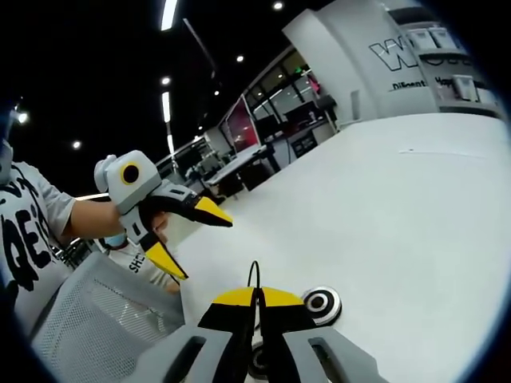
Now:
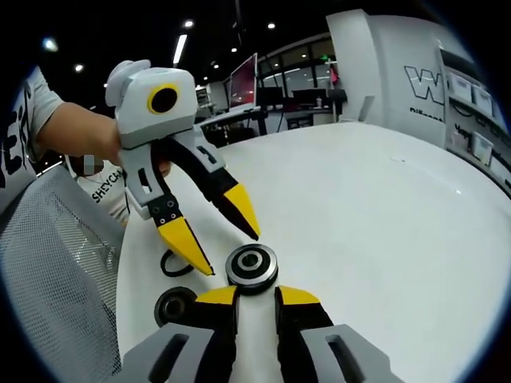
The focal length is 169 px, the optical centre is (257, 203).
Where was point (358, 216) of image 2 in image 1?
[387, 229]
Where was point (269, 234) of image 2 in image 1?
[317, 273]
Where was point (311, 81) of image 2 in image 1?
[297, 98]
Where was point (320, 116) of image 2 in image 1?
[319, 129]
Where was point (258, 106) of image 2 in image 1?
[263, 145]
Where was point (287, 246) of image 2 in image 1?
[335, 279]
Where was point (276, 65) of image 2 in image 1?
[260, 93]
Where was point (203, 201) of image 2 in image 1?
[247, 257]
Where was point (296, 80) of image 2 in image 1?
[283, 101]
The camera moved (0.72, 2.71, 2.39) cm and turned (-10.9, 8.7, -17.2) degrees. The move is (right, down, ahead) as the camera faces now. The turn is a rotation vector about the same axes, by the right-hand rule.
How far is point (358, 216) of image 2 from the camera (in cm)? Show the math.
In image 1: (387, 229)
Lens distortion: too large to triangulate
Depth ≈ 17.4 cm
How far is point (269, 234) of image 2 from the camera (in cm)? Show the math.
In image 1: (317, 273)
Lens distortion: too large to triangulate
Depth ≈ 17.5 cm
